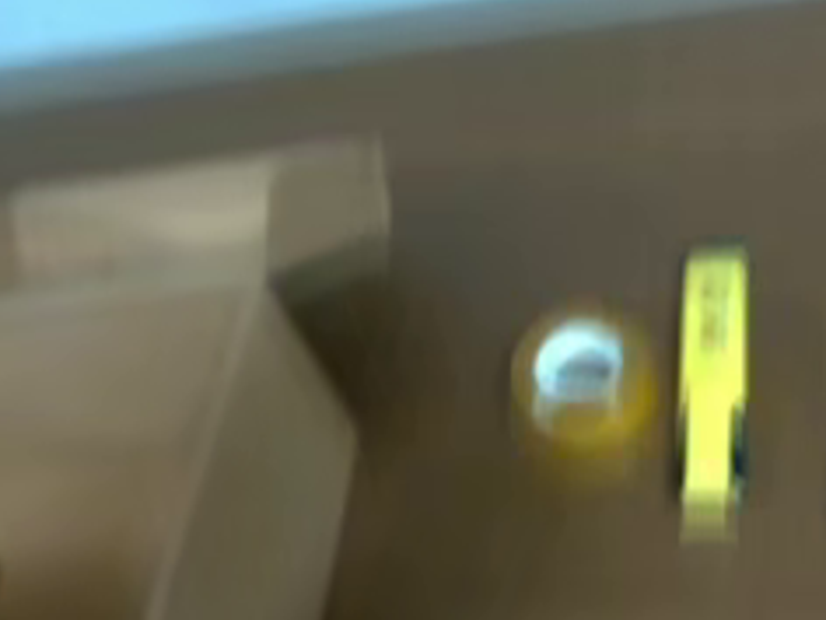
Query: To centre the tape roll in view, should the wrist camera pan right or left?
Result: right
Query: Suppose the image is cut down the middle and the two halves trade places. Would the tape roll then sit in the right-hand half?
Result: no
